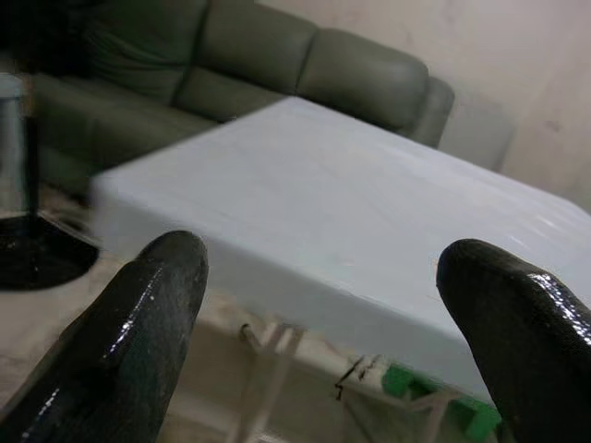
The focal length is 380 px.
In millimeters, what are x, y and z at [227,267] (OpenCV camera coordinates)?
(-48, 32, 250)

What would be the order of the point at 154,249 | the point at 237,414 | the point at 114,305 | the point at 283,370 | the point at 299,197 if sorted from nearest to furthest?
1. the point at 114,305
2. the point at 154,249
3. the point at 299,197
4. the point at 283,370
5. the point at 237,414

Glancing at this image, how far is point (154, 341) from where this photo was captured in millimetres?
68

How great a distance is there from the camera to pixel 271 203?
0.327 meters

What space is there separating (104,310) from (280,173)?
1.129ft

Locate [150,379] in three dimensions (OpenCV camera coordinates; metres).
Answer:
(-0.027, 0.029, 0.067)

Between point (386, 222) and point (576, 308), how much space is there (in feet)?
1.044

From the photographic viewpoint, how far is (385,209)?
1.363 ft

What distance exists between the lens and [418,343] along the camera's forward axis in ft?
0.785

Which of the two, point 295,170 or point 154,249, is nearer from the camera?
point 154,249

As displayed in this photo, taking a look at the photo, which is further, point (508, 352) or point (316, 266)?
point (316, 266)

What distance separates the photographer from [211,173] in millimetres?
339

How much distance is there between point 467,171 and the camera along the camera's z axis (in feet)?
2.653

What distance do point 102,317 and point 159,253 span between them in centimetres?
2.2

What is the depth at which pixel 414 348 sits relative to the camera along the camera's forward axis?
240 millimetres

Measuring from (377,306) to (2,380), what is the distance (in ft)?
3.081

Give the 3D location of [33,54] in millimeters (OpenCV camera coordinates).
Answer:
(-630, -391, 883)

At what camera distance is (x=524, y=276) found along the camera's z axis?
0.240 feet

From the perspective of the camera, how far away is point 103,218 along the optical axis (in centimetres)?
25.6

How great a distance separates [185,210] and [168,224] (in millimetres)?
16

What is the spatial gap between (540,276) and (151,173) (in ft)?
0.924

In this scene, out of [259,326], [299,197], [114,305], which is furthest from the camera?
[259,326]
